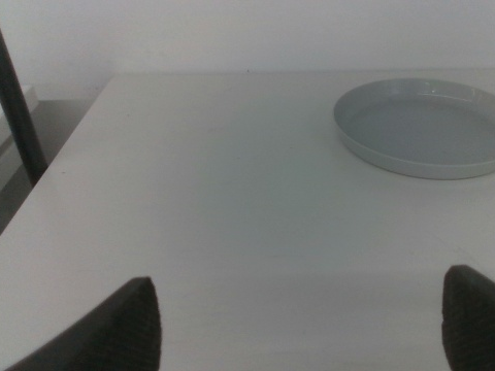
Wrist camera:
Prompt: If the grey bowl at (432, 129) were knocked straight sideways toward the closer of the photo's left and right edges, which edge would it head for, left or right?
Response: right

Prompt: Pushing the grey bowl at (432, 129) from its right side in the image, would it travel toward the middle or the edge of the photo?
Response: the middle

